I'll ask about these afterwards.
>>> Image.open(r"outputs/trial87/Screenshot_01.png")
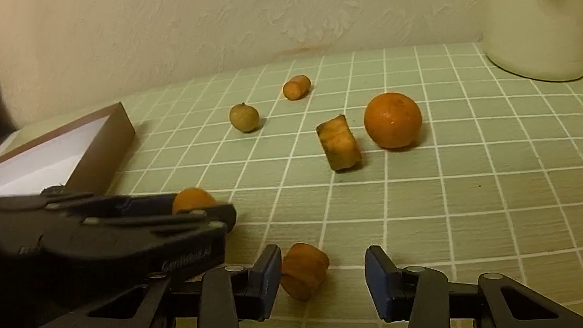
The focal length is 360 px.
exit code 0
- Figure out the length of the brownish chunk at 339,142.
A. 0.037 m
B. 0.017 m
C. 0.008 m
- A
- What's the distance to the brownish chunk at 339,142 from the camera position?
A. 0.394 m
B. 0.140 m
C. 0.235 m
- C
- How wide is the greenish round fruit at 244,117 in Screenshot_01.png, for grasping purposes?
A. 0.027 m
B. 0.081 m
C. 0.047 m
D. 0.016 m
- A
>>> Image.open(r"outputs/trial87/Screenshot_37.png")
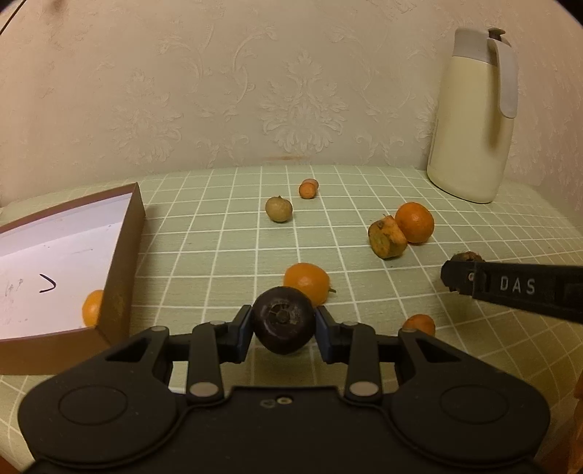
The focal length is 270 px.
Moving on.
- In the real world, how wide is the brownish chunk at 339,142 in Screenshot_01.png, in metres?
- 0.023 m.
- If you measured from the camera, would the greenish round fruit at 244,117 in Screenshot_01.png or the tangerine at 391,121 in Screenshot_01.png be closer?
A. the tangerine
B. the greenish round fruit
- A
